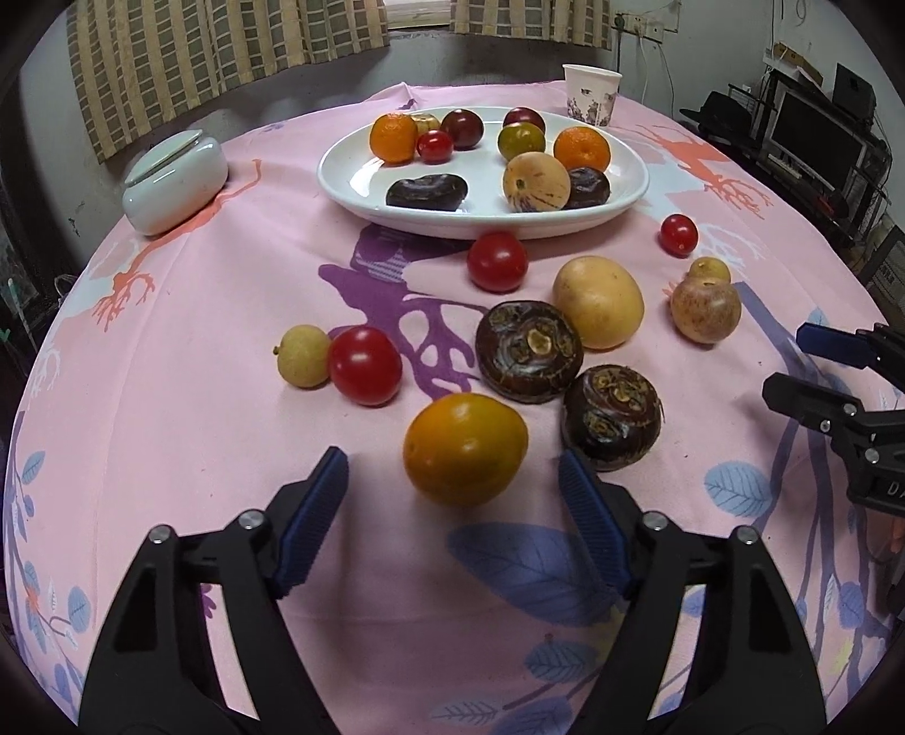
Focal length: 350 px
In the photo, does the red tomato at (362, 358) lie right or left of the paper cup?
left
Would a person carrying the white plate at (356, 180) over to the tan round fruit at (595, 292) have to move it toward the right or the left side of the photo?
right
Using the white plate at (356, 180) as the baseline, is the tan round fruit at (595, 292) farther from the camera or closer to it?
closer
The red tomato at (362, 358) is fixed in place. Closer to the camera or farther from it: which way does the white plate at (356, 180) have to go to reach it?
closer
To reach the paper cup, which is stationary, would the tan round fruit at (595, 292) move closer to the camera or farther from the camera?
farther
To get the red tomato at (362, 358) onto the paper cup, is the required image direction down or up?
up
